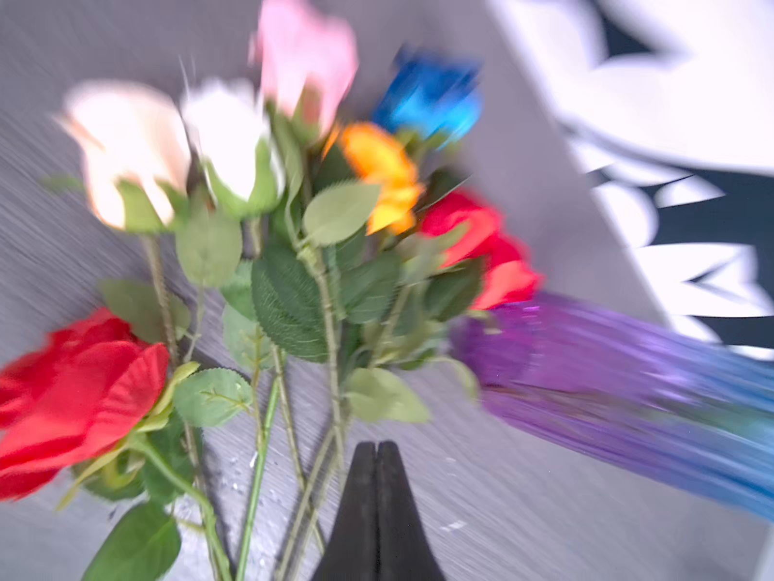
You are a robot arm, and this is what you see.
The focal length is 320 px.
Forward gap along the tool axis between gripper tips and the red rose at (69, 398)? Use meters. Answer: 0.03 m
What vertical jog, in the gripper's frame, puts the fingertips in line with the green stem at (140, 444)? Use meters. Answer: 0.05 m down
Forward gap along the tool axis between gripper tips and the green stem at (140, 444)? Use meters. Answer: 0.05 m
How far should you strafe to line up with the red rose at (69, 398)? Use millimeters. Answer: 119 mm to the left
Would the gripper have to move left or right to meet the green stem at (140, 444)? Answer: left
